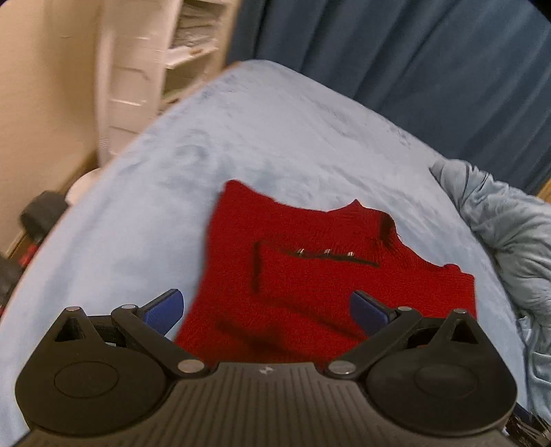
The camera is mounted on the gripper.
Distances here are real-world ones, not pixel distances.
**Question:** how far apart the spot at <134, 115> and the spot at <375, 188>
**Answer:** The distance from the spot at <134, 115> to the spot at <375, 188> is 76.0 cm.

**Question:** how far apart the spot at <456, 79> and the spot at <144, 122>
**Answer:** The distance from the spot at <456, 79> to the spot at <144, 122> is 131.0 cm.

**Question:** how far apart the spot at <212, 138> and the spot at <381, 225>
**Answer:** The distance from the spot at <212, 138> to the spot at <381, 225> is 31.7 cm.

